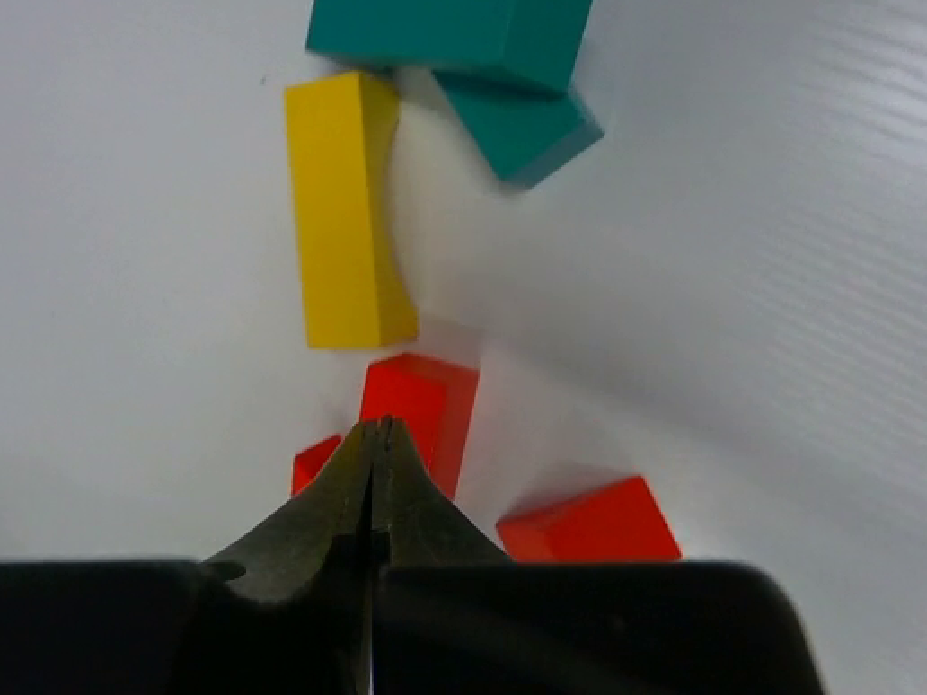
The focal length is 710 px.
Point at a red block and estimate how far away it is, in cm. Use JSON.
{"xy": [424, 392], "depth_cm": 19.2}
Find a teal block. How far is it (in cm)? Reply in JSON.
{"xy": [500, 11], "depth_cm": 14.8}
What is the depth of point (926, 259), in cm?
15.6
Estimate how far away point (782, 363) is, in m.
0.172
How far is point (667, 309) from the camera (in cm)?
18.3
